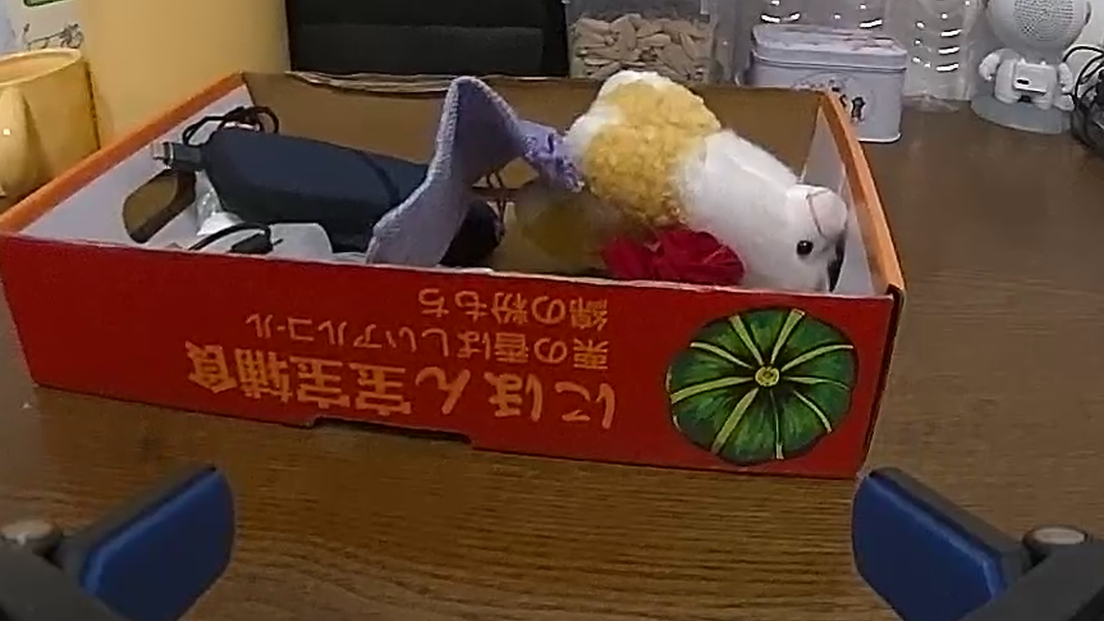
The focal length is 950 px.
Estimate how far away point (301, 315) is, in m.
0.30
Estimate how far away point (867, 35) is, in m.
0.66
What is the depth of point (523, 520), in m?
0.29
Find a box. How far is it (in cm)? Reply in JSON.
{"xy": [512, 362], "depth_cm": 29.8}
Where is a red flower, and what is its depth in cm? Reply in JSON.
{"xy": [674, 252], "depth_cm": 34.4}
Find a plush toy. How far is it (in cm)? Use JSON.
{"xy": [654, 154], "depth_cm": 35.2}
